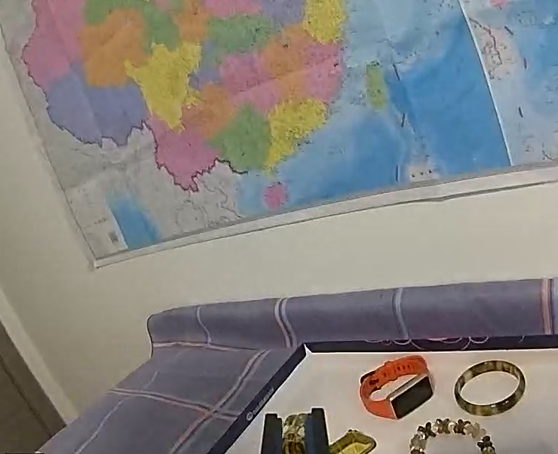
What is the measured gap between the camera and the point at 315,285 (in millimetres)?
573

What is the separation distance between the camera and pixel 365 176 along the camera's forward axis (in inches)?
18.82

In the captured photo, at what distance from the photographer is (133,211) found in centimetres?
73.5

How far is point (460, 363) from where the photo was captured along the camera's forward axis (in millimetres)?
378

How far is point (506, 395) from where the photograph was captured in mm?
324

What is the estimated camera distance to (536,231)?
38.8 centimetres

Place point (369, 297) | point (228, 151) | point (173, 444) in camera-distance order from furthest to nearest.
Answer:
point (228, 151), point (369, 297), point (173, 444)

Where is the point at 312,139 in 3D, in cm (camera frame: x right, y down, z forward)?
(3.5, -9.6, 49.4)

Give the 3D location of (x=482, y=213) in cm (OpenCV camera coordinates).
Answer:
(19.5, -1.9, 41.6)

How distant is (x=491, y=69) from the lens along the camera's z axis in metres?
0.360

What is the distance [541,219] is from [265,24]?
0.339 meters

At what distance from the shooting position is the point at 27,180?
0.922m

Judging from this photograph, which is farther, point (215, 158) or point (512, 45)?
point (215, 158)

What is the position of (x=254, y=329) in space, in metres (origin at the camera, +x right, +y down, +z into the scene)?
(-0.034, 0.139, 0.622)

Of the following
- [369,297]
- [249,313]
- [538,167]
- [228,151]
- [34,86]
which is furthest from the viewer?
[34,86]

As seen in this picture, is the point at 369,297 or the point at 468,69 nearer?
the point at 468,69

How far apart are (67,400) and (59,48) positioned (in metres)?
1.243

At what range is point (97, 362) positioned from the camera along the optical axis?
1.104 metres

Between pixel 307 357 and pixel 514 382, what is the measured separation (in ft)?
0.742

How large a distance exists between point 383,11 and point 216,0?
199 millimetres

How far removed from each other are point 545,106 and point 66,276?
99.1 centimetres

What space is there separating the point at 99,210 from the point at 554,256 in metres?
0.714

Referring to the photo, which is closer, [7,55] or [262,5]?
[262,5]
